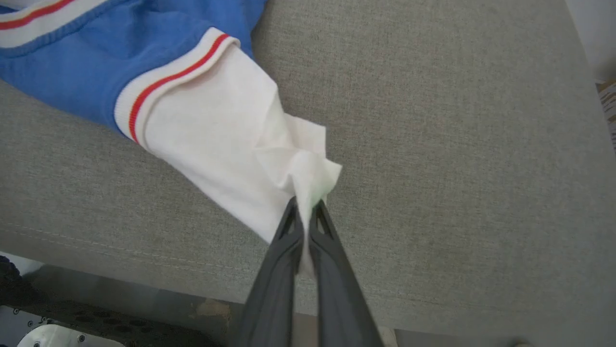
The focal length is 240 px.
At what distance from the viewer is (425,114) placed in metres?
0.17

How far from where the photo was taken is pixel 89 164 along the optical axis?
0.502 ft

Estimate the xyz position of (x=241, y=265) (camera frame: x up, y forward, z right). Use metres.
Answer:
(-0.063, 0.162, -0.044)

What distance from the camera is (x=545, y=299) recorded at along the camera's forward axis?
0.17 m

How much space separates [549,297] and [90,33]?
1.210 feet

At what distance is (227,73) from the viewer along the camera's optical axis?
0.12 m

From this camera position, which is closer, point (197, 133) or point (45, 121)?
point (197, 133)

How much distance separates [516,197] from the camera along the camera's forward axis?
6.94 inches

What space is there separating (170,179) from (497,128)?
24.1 cm

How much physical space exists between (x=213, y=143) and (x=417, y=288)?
0.536 feet

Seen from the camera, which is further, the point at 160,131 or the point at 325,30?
the point at 325,30

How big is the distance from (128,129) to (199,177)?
0.04 metres

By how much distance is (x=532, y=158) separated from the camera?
17.9cm

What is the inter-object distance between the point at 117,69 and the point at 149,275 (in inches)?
5.06

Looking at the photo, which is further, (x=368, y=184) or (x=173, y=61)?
(x=368, y=184)

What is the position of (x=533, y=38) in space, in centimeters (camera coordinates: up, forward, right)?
(12.3, 20.7, 21.1)

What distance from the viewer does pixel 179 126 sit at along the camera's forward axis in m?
0.11

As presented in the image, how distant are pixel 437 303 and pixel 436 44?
197 millimetres

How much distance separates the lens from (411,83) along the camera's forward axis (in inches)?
6.88

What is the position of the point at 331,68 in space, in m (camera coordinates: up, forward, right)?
(0.074, 0.169, 0.019)

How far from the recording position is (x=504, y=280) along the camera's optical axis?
17.1 centimetres
